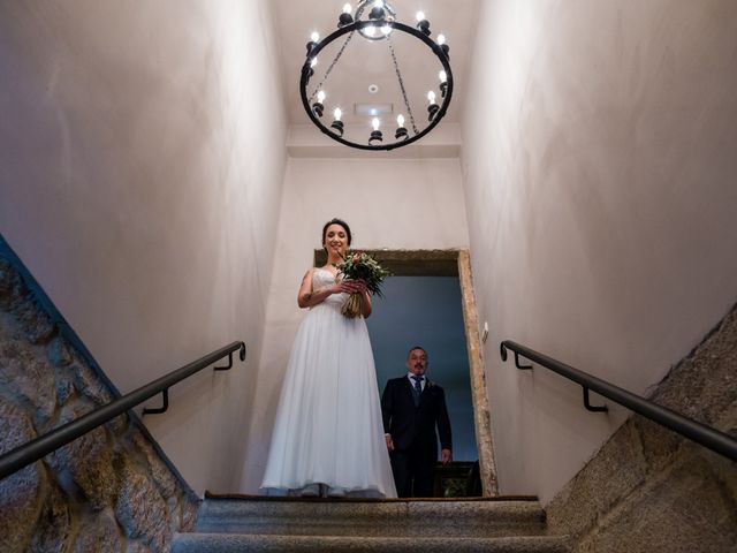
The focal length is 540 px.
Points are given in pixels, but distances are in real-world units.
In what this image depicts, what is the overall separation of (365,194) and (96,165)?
3.88m

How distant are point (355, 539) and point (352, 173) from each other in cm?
404

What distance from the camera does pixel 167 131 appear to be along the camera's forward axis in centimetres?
228

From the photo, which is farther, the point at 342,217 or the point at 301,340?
the point at 342,217

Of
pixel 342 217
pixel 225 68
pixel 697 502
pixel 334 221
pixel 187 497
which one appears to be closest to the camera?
pixel 697 502

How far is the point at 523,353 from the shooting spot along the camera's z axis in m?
2.57

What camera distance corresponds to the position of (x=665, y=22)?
1543 mm

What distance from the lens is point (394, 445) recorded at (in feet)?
14.4

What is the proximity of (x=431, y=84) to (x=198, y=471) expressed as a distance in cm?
437

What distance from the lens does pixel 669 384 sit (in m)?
1.42

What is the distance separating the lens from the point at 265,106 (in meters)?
4.48

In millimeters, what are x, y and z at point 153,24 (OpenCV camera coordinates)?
(-856, -1003, 2148)

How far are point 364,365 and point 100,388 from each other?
1.90 metres

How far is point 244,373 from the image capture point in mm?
3727

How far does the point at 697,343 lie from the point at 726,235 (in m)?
0.28

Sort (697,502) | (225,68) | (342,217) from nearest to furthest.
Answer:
(697,502) → (225,68) → (342,217)

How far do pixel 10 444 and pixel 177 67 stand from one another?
177 cm

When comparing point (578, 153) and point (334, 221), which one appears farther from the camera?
point (334, 221)

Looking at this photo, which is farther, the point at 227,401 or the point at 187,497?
the point at 227,401

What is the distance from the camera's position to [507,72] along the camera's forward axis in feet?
11.8

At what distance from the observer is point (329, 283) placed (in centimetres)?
371

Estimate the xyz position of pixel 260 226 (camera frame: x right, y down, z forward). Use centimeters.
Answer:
(-84, -39, 421)

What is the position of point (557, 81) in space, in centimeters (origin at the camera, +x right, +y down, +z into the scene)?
(89, -91, 253)
